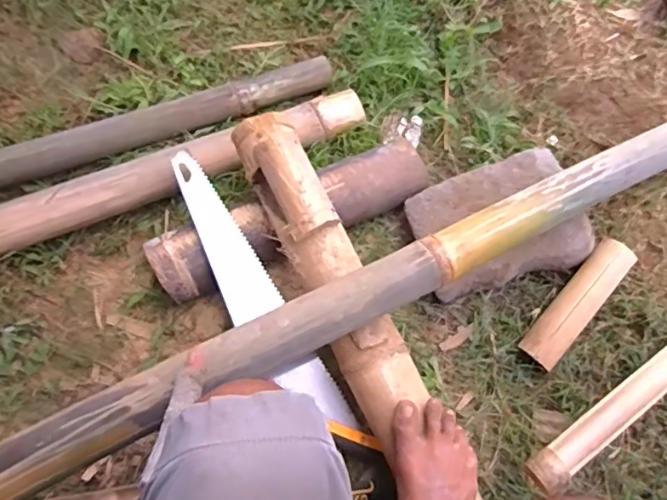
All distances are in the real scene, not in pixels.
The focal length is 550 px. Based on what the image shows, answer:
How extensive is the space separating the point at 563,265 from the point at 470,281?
5.76 inches

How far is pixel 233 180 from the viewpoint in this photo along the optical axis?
3.013 ft

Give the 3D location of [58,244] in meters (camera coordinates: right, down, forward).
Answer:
(-0.429, -0.009, 0.923)

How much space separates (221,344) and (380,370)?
20.0 centimetres

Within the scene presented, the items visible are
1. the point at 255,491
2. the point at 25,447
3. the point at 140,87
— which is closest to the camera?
the point at 255,491

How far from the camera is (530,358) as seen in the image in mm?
788

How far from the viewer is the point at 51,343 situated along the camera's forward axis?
2.858 ft

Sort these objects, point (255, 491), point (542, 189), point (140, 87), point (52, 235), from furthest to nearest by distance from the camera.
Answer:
point (140, 87) → point (52, 235) → point (542, 189) → point (255, 491)

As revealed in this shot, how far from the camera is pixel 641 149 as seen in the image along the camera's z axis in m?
0.73

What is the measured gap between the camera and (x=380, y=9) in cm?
107.1

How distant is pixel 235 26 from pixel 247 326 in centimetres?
71.9

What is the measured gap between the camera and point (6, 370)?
0.87 meters

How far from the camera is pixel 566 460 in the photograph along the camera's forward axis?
65.2 centimetres

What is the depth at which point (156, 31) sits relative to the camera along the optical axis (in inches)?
43.38

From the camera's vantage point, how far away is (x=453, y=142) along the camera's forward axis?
962 millimetres

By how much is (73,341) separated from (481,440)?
0.62 m

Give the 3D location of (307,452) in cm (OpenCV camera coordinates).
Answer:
(-1.4, 12.3, 33.6)

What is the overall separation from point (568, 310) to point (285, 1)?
32.94 inches

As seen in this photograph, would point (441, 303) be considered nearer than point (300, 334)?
No

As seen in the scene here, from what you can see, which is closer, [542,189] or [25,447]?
[25,447]

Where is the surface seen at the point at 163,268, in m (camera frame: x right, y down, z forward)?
(-0.234, 0.026, 0.806)

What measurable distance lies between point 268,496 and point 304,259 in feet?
1.48
